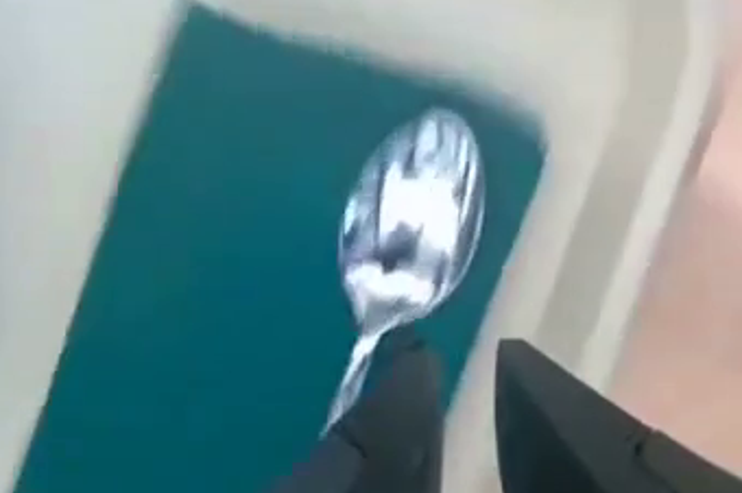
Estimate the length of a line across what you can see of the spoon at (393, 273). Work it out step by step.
Actual size ≈ 3.8 cm
Endpoints: (339, 264), (457, 284)
Apparent size = √((457 - 339)² + (284 - 264)²) = 120 px
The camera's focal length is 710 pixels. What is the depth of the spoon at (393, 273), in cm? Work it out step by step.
Distance = focal length · actual size / apparent size = 710 · 3.8 / 120 = 22.5 cm
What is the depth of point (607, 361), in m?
0.22
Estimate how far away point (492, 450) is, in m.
0.22
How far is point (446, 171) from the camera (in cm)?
21.8
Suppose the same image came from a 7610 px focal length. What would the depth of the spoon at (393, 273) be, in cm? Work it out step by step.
Distance = focal length · actual size / apparent size = 7610 · 3.8 / 120 = 241.0 cm
